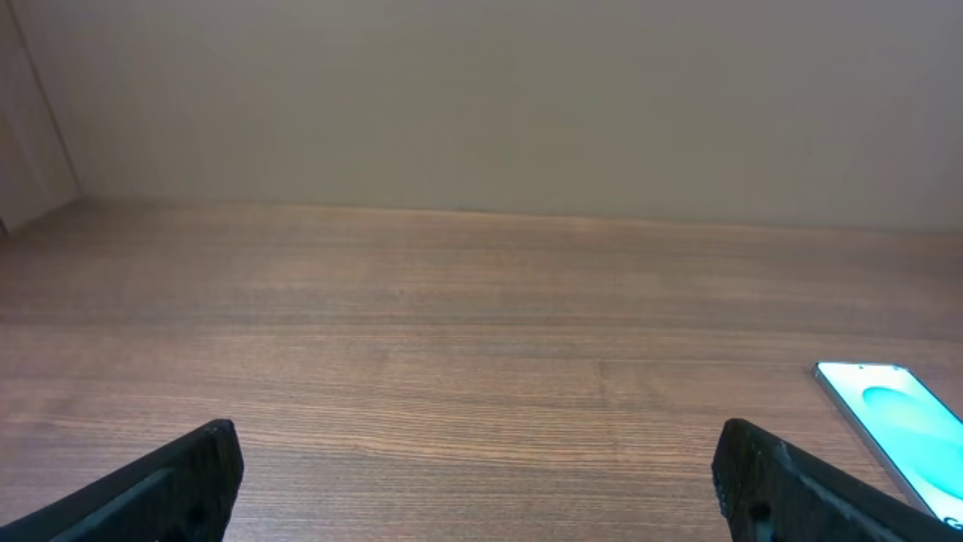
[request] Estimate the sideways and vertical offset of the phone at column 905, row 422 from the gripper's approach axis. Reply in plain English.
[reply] The alignment correction needed for the phone at column 905, row 422 in the gripper's frame is 28.1 centimetres right and 15.8 centimetres down.
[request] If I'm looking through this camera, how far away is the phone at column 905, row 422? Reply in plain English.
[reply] The phone at column 905, row 422 is at a depth of 32.0 centimetres.
